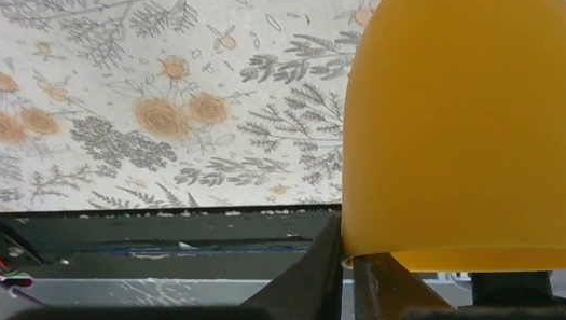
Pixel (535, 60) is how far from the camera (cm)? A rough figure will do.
10
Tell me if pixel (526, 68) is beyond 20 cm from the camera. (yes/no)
no
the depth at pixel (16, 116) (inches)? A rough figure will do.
16
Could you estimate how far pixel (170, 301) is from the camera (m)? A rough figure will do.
0.61
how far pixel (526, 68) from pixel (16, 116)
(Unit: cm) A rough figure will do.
41
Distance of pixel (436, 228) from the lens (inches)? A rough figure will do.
4
